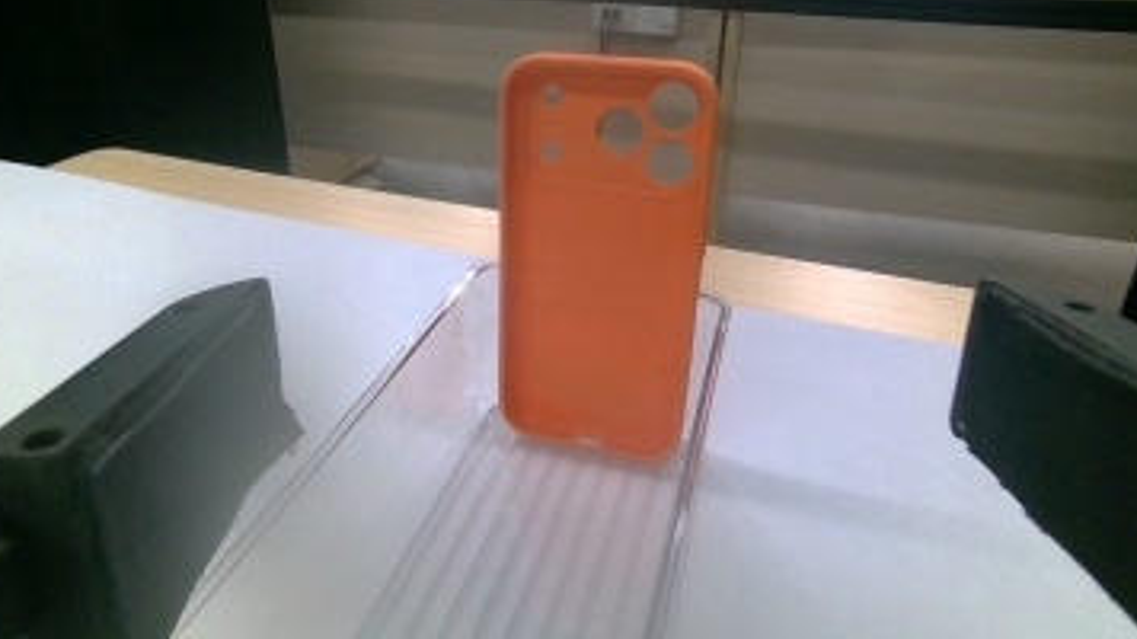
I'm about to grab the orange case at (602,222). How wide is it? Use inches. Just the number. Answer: 2.9
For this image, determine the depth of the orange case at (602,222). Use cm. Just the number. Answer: 25.4
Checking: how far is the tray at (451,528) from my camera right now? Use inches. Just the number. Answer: 9.9
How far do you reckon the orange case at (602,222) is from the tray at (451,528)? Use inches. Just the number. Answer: 4.9
